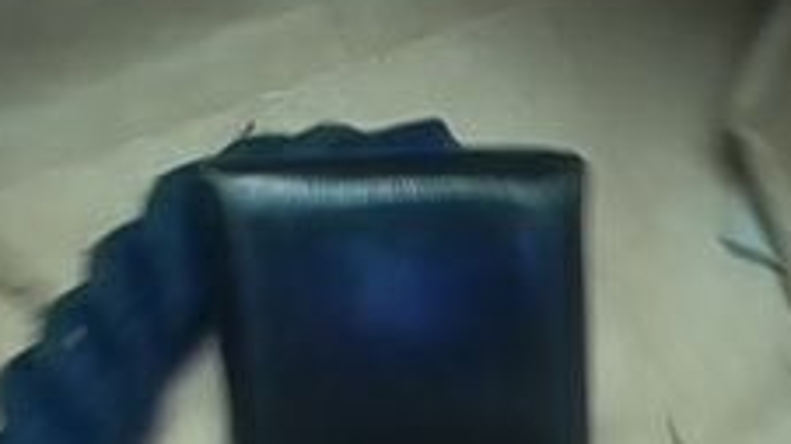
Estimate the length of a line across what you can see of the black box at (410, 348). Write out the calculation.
True span ≈ 4.2 cm
Edge pixels: (223, 353), (587, 344)
Span in the image = sqrt((587 - 223)^2 + (353 - 344)^2) = 364 px
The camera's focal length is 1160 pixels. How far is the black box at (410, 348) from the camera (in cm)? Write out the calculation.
Depth = focal length * true span / span in the image = 1160 * 4.2 / 364 = 13.4 cm
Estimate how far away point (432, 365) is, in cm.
13.1
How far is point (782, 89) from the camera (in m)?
0.166
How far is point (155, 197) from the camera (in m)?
0.151
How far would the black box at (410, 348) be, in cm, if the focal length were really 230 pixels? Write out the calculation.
Depth = focal length * true span / span in the image = 230 * 4.2 / 364 = 2.7 cm
